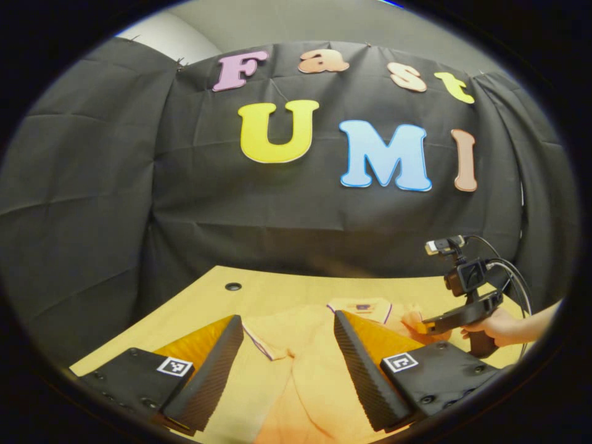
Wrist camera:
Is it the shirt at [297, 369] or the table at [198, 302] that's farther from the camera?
table

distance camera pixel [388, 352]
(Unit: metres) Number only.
0.075

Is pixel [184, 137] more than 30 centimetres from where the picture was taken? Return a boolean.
True

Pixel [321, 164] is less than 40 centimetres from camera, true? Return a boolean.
False

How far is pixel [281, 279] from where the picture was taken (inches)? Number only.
27.3

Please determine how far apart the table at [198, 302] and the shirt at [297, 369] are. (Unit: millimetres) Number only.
359

